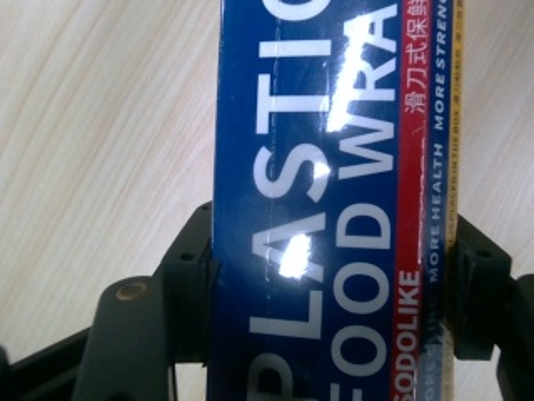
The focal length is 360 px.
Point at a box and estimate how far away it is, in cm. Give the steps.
Position in the image: (341, 71)
Opposite edges: (215, 196), (455, 203)
Size in the image = sqrt((455 - 215)**2 + (203 - 196)**2) = 240 px
True size ~ 5.1 cm
Distance from the camera = focal length * true size / size in the image = 360 * 5.1 / 240 = 7.6 cm
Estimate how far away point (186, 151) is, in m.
0.21
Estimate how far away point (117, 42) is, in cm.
21.3
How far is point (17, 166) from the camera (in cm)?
21.8
